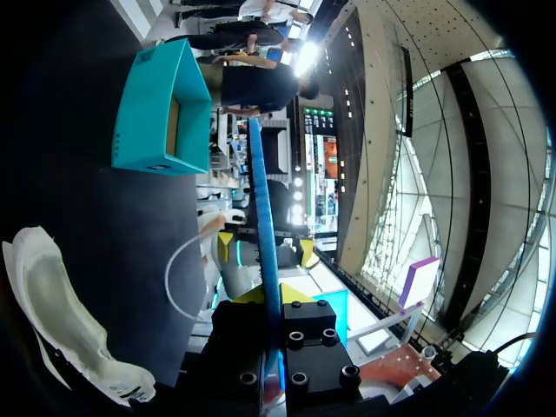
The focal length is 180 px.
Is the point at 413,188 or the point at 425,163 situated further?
the point at 413,188

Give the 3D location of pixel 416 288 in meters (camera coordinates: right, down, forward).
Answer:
(1.779, 0.964, 1.678)

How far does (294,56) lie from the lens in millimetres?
5294

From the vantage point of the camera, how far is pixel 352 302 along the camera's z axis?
356.2 cm

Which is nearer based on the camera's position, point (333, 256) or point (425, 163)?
point (425, 163)

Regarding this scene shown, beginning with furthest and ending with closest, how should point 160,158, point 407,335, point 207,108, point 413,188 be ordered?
point 413,188
point 407,335
point 207,108
point 160,158

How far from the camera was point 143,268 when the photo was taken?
36.8cm

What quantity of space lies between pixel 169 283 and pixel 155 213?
24.2 cm

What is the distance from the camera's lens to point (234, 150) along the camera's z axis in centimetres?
356.8

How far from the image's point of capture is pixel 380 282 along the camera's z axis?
5143 millimetres

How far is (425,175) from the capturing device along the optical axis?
14.431 feet

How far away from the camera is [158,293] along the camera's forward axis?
421 millimetres

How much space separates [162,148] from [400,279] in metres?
6.547

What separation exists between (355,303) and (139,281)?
13.870 feet

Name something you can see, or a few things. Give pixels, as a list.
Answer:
- shoe (52, 304)
- insole (262, 226)

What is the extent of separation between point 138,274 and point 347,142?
7.866 meters

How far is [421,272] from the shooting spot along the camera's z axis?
163.9 centimetres

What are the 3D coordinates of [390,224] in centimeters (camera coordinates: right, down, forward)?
(399.7, 41.1, 554.5)
